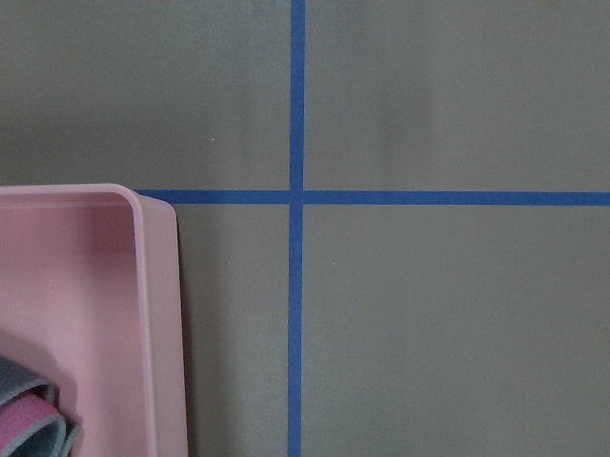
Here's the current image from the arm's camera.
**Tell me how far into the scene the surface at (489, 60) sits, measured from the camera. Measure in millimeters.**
It's 322 millimeters away.

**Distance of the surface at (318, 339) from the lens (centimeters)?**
I'd estimate 33.3 centimeters.

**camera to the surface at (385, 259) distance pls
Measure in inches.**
The depth is 13.0 inches.

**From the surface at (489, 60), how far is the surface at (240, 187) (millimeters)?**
Around 204 millimeters, point to point.

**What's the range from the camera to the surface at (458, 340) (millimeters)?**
Maybe 337 millimeters.

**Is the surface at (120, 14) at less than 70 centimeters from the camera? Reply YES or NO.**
YES

